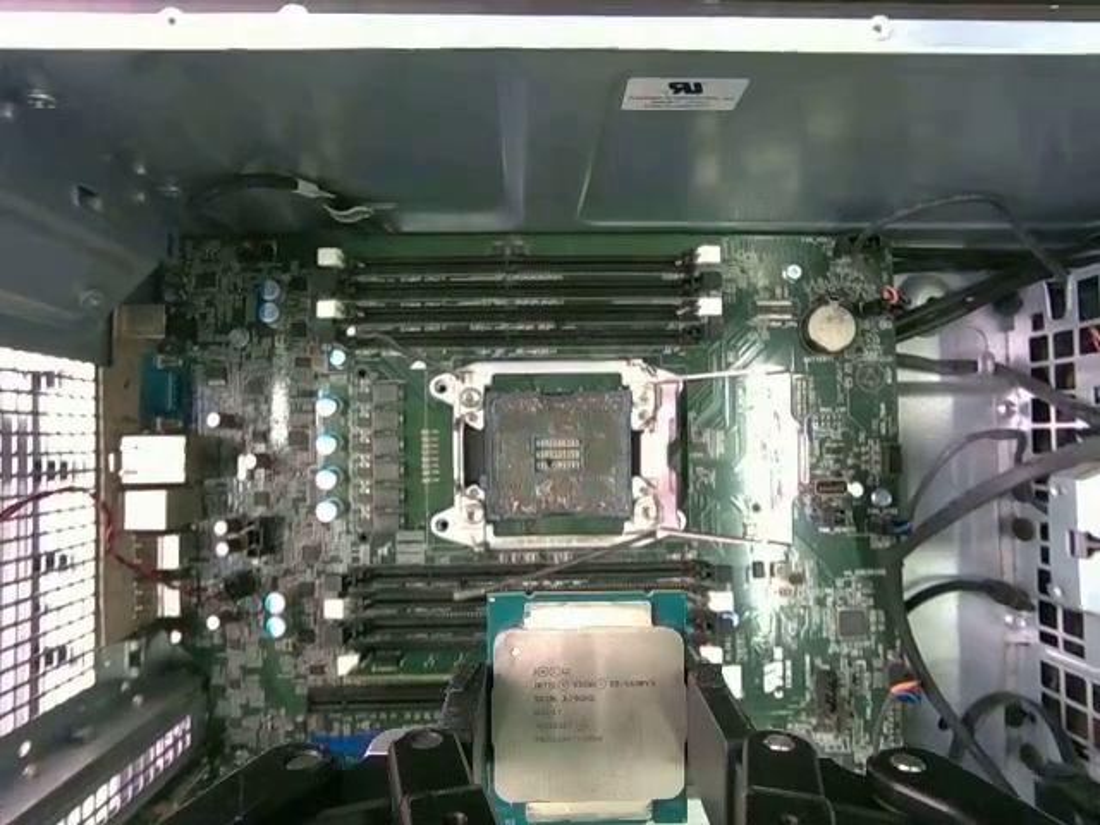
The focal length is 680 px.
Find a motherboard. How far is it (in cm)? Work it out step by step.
Pixel: (452, 420)
Edge pixels: (202, 492), (894, 501)
Span in pixels = sqrt((894 - 202)^2 + (501 - 492)^2) = 692 px
Physical span: about 28.4 cm
Distance = focal length * physical span / span in pixels = 680 * 28.4 / 692 = 27.9 cm
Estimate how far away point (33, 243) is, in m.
0.18
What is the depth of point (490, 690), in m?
0.15
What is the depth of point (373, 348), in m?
0.28
